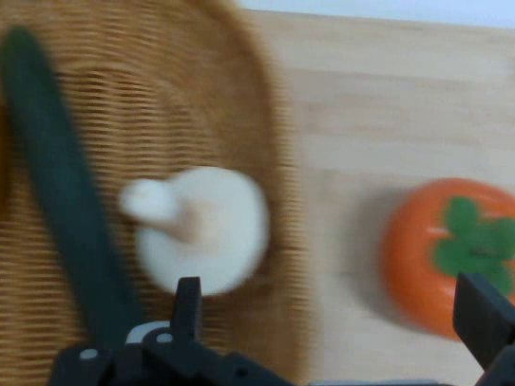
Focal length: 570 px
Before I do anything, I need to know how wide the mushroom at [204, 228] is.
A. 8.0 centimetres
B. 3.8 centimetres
A
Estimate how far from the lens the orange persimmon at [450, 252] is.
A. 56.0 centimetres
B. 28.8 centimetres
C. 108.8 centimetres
B
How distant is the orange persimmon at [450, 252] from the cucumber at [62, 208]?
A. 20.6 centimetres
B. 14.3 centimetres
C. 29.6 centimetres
A
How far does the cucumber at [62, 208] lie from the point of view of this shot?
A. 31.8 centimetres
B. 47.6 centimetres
A
